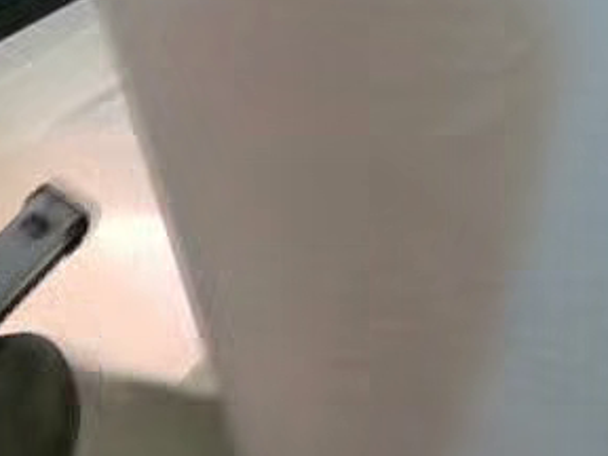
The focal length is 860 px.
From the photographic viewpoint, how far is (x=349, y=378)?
6.7 centimetres

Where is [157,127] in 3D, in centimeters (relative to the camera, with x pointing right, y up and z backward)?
(-1.1, 0.8, -6.4)

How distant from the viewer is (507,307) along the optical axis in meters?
0.066

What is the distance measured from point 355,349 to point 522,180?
1.7cm

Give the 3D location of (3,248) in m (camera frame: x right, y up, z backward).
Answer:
(-0.053, -0.004, -0.146)

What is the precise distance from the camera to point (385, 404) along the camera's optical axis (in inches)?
2.65

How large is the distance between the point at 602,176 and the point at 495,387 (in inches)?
0.71

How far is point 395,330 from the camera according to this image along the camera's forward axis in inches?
2.55

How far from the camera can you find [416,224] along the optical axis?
2.44 inches

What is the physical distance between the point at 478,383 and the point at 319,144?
0.075 ft

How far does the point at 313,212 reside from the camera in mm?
62

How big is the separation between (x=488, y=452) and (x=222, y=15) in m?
0.040

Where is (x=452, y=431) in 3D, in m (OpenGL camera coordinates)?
(0.012, -0.016, -0.069)

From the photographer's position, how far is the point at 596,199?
0.064 meters

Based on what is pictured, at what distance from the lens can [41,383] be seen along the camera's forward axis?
0.078 meters

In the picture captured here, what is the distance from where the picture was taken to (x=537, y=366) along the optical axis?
2.67 inches
